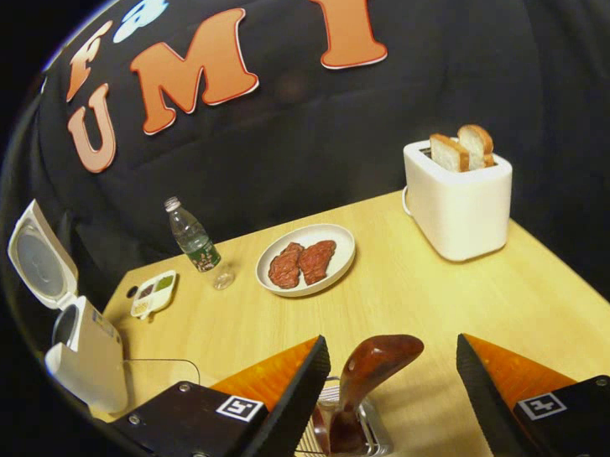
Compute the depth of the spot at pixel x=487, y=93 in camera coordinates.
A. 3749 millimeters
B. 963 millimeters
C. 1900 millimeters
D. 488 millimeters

D

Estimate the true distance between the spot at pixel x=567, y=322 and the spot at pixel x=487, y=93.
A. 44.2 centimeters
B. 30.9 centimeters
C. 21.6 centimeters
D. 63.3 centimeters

D

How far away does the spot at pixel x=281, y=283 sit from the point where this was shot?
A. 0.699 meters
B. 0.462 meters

B

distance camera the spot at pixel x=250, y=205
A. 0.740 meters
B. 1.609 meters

A

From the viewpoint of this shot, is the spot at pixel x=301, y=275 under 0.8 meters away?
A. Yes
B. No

A

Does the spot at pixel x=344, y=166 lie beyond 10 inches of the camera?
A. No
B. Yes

B

